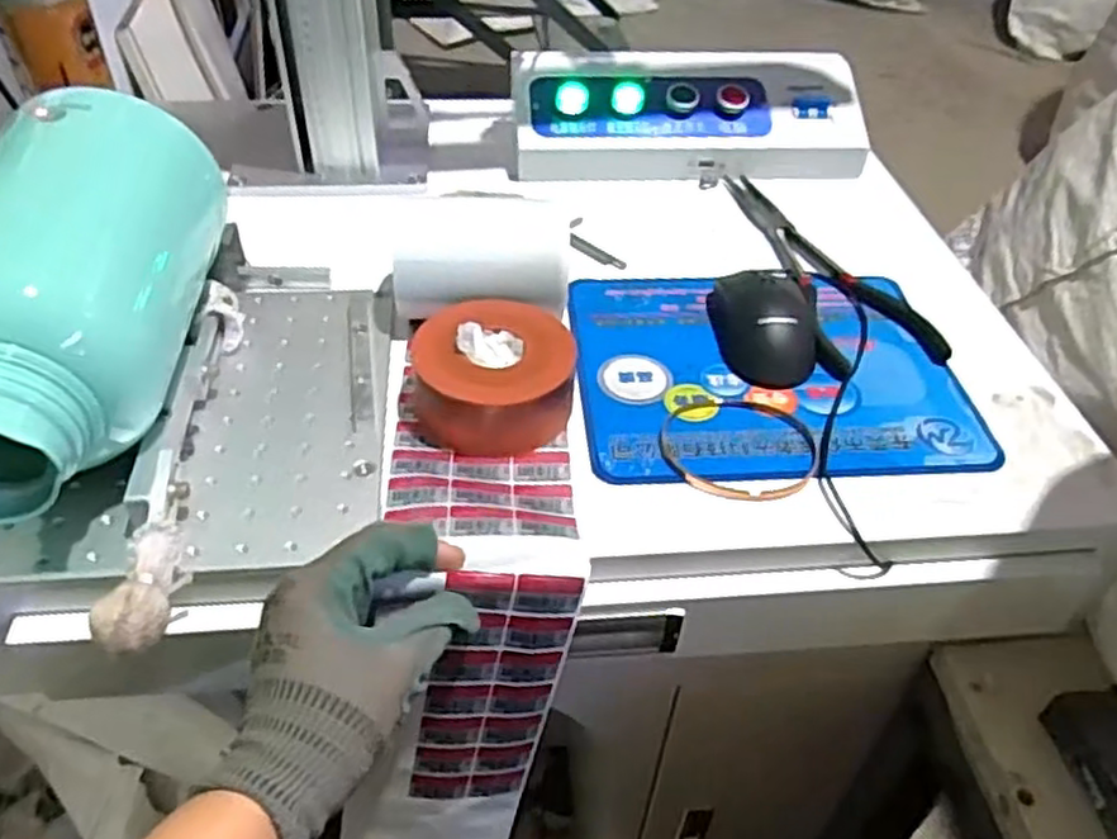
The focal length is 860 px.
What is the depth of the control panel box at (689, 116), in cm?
77.0
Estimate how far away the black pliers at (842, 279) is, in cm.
65.9
